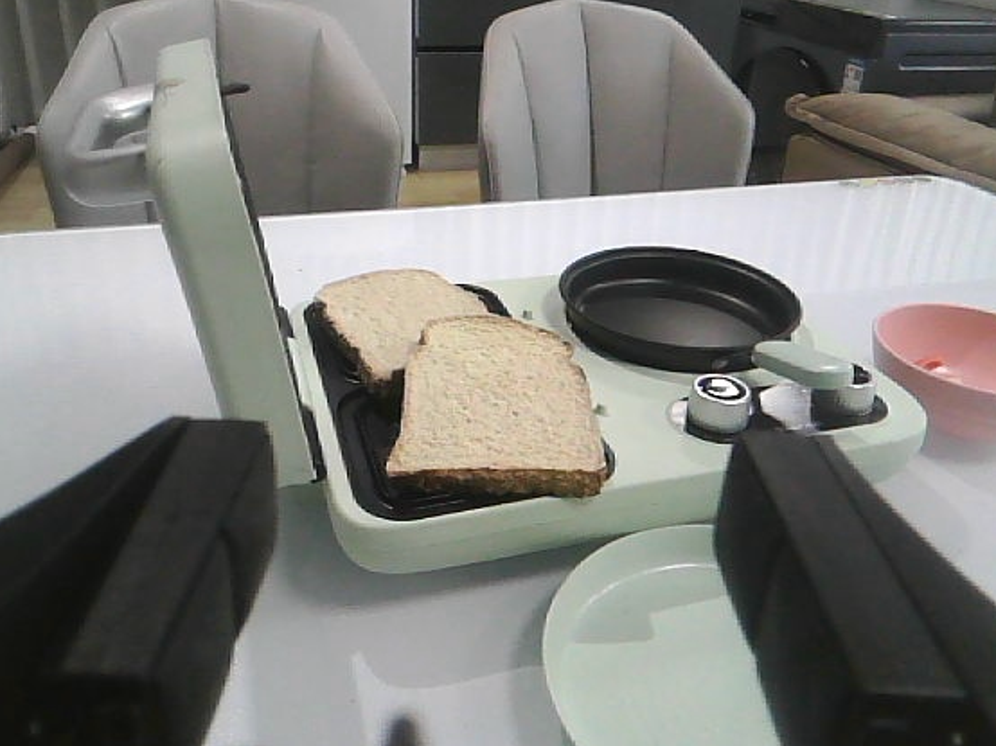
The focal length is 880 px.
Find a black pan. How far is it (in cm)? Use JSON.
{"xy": [666, 308], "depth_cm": 64.3}
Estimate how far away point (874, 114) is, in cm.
179.4
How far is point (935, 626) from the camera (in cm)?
7.5
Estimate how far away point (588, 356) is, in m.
0.563
